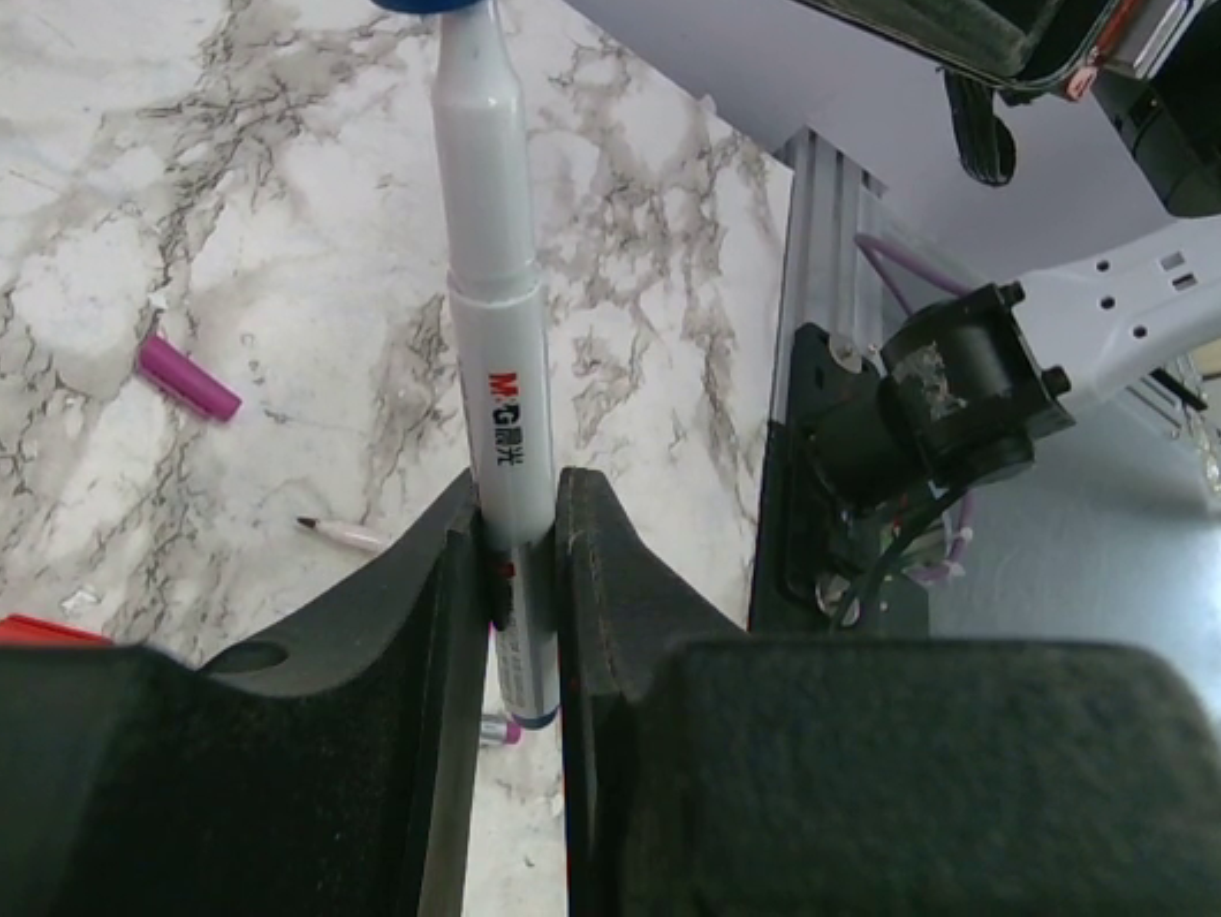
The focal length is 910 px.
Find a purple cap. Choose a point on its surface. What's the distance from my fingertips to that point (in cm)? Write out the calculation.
Where the fingertips would meet: at (527, 488), depth ~ 14.9 cm
Purple cap: at (164, 365), depth ~ 33.7 cm
Ahead = object depth - fingertip depth = 33.7 - 14.9 = 18.8 cm
Right of the fingertips ~ -14.5 cm
Down from the fingertips ~ -2.3 cm
Distance = sqrt(ahead**2 + right**2 + down**2) = sqrt(18.8**2 + (-14.5)**2 + (-2.3)**2) = 23.9 cm
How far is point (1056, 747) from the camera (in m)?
0.032
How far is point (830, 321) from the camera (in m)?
0.616
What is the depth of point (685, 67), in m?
0.684
